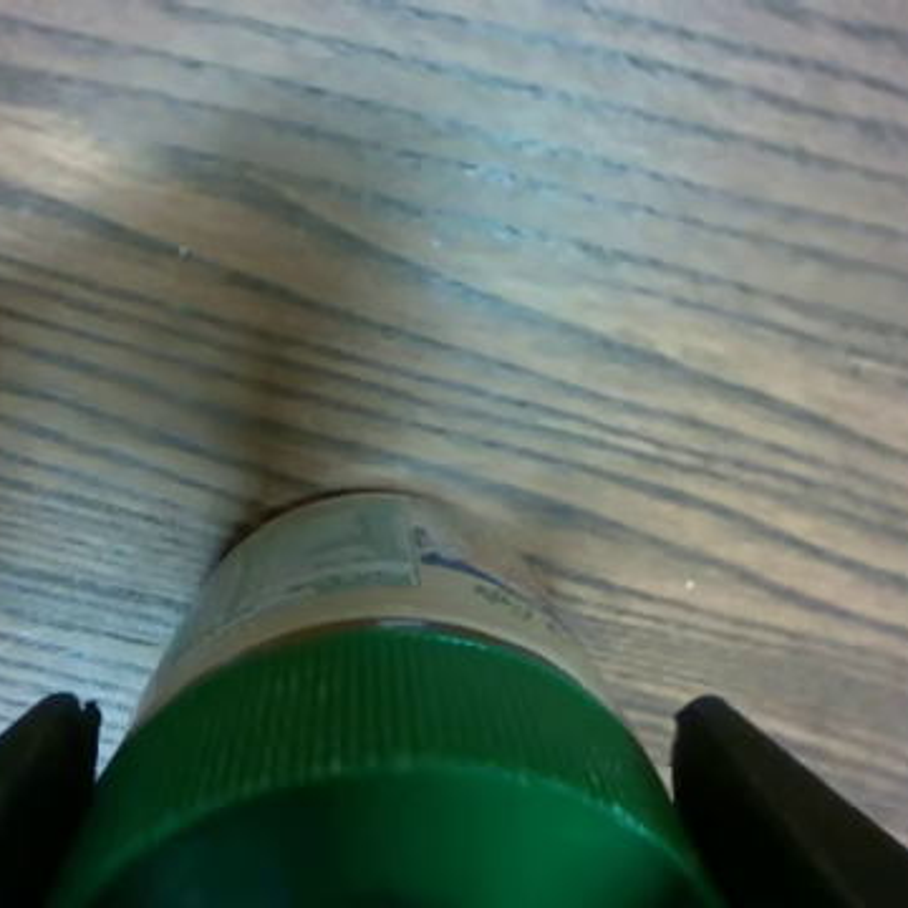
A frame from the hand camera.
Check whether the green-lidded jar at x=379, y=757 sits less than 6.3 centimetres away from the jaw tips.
Yes
